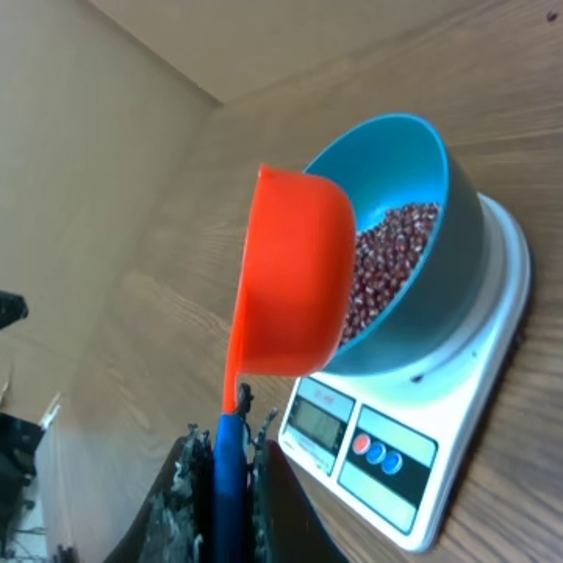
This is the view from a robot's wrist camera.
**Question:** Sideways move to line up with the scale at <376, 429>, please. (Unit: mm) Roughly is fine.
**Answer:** Right 83 mm

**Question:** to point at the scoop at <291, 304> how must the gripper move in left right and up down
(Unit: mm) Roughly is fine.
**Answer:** Right 11 mm, up 14 mm

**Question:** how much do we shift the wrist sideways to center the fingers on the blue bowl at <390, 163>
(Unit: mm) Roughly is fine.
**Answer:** Right 98 mm

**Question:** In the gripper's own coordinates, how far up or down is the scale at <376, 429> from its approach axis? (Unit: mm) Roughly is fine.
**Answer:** Down 151 mm

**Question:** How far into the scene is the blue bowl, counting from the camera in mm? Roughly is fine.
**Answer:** 347 mm

